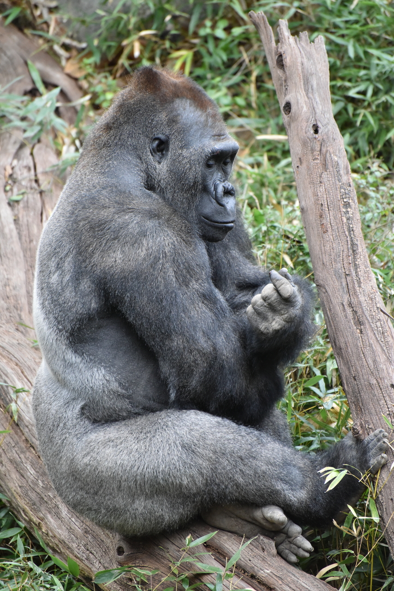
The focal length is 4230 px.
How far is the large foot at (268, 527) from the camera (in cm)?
945.0
